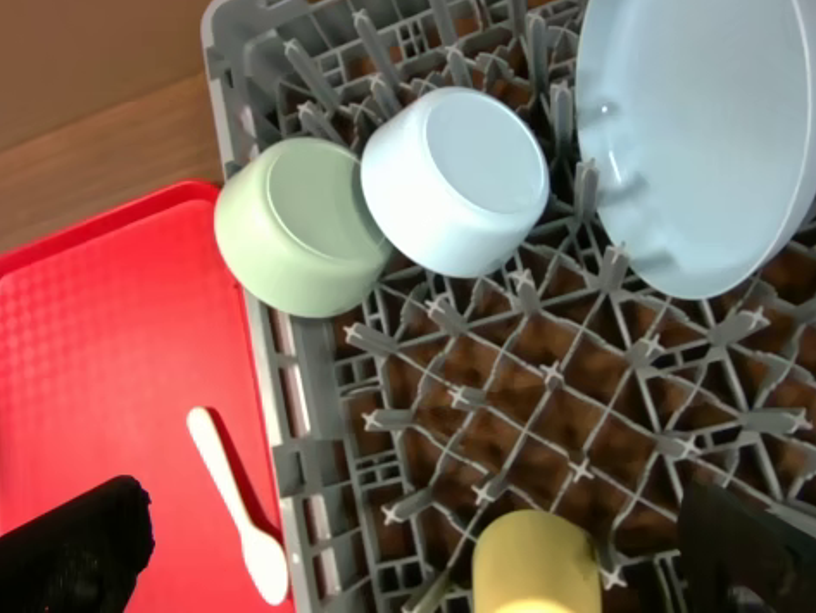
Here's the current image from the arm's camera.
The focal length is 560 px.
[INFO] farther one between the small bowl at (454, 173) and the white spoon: The white spoon.
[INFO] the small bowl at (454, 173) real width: 109 mm.
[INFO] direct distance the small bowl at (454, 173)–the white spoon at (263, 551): 298 mm.
